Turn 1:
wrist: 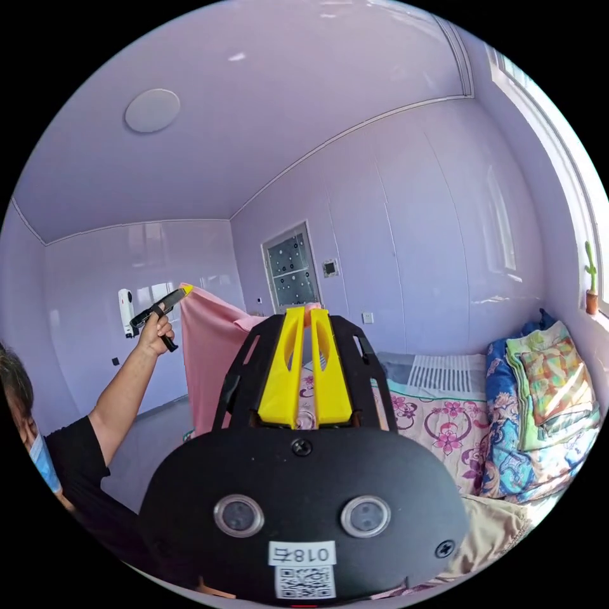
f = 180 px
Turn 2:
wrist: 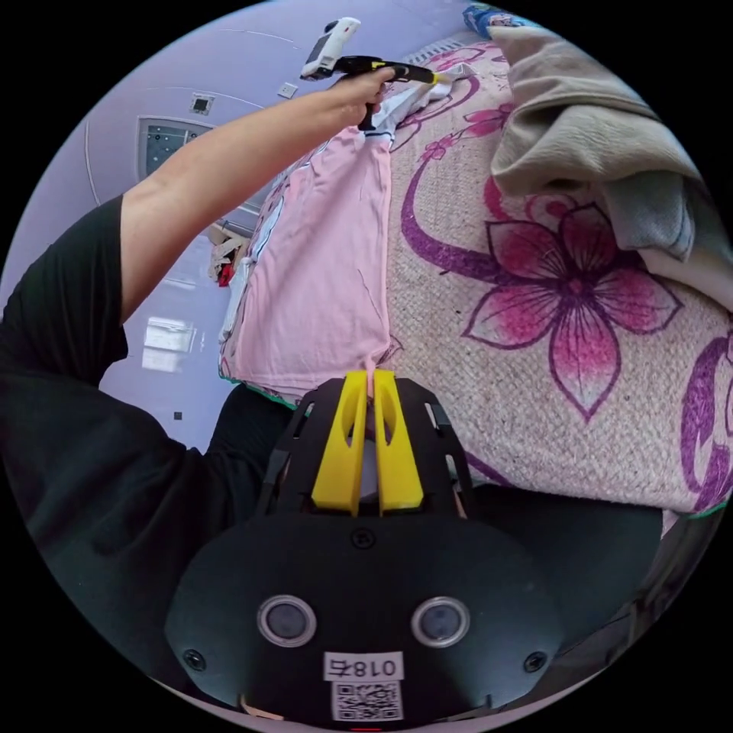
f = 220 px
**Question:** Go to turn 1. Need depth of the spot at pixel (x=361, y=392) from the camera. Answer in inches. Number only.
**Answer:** 2.6

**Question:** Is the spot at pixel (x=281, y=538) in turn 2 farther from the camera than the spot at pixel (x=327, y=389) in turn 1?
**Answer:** no

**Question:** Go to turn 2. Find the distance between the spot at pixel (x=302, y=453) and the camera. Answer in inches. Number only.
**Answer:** 2.9

